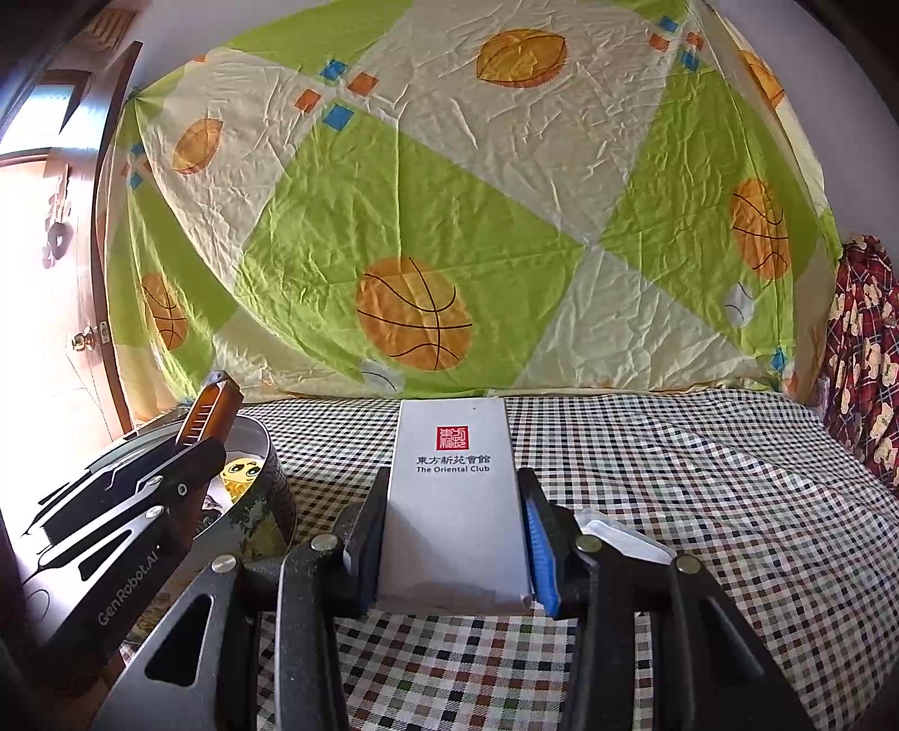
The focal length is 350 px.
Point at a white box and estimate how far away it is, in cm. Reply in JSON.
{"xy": [454, 554], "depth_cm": 8.7}
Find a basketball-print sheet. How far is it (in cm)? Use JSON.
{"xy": [400, 199], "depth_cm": 39.9}
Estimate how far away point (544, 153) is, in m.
0.359
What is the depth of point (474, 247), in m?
0.411
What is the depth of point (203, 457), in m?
0.125
